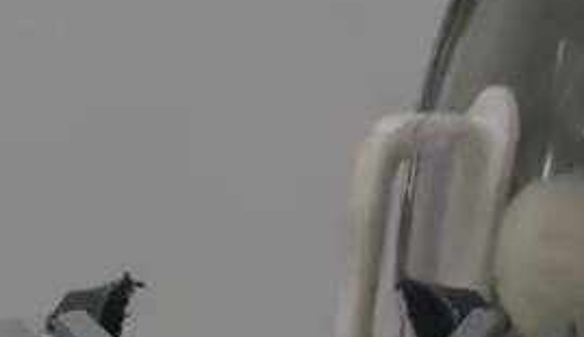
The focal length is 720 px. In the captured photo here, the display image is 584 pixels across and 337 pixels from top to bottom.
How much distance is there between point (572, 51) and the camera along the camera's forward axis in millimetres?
327

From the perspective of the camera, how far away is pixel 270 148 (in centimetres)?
55.6

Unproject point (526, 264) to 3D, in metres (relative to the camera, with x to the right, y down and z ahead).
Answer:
(0.104, 0.042, 0.332)

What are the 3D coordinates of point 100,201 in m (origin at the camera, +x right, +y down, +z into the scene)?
(-0.145, 0.024, 0.533)

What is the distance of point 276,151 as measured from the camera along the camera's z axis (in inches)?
21.93

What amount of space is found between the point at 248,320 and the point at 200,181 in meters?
0.112

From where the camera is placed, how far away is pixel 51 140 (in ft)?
1.726

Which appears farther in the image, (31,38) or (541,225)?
(31,38)

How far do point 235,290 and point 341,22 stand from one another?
223 millimetres

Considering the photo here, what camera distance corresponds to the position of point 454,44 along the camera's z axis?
36.9 centimetres

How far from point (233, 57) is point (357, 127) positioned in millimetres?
111

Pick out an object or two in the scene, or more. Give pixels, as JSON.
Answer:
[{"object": "handle", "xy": [372, 225]}]

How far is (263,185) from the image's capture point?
556 mm

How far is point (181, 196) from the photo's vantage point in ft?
1.785

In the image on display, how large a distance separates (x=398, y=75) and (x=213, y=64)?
0.147m

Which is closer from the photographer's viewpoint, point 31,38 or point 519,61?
point 519,61

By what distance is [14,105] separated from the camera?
0.521 metres
